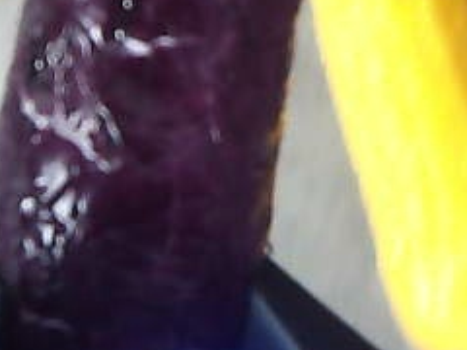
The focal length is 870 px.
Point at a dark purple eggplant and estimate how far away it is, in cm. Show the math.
Pixel: (143, 104)
Endpoints: (25, 3), (290, 56)
Apparent size = sqrt((290 - 25)^2 + (56 - 3)^2) = 270 px
Physical size ≈ 3.2 cm
Distance from the camera = focal length * physical size / apparent size = 870 * 3.2 / 270 = 10.3 cm
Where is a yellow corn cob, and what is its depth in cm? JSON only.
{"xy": [458, 197], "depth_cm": 21.4}
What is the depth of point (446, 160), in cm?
21.8
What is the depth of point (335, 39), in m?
0.24
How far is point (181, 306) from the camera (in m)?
0.10
